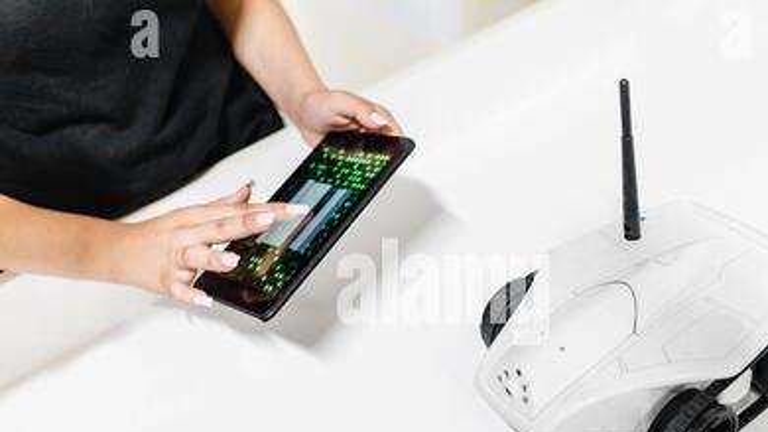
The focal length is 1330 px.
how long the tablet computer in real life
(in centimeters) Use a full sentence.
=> The actual length of the tablet computer is close to 18.5 cm.
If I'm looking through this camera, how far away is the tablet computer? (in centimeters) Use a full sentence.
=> The tablet computer appears at a camera distance of 107.4 cm.
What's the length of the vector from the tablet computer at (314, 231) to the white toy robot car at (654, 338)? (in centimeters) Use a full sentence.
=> The distance separating the tablet computer at (314, 231) and the white toy robot car at (654, 338) is roughly 28.8 cm.
